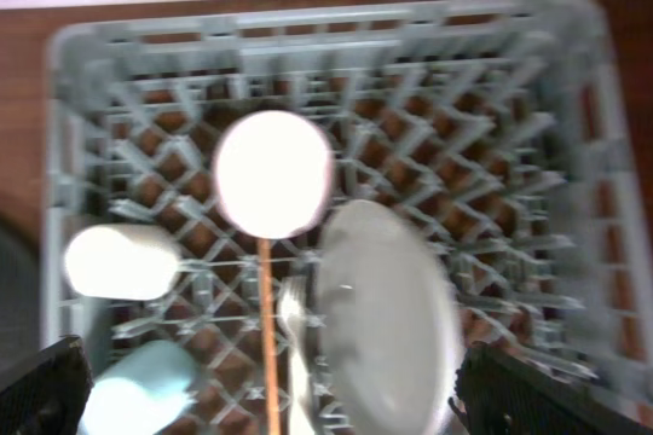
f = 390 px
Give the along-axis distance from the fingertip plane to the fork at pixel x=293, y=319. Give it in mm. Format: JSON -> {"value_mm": 236}
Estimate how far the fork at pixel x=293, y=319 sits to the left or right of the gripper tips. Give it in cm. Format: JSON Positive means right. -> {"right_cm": 1.6}
